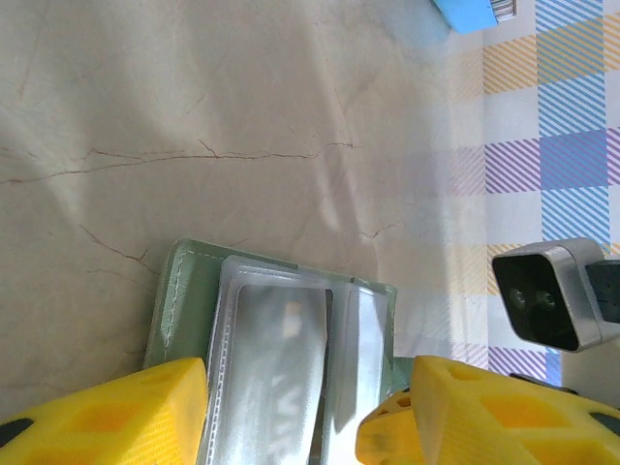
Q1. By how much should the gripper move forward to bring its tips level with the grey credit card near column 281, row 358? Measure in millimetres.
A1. 25 mm

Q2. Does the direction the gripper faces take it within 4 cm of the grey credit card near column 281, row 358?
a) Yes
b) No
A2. a

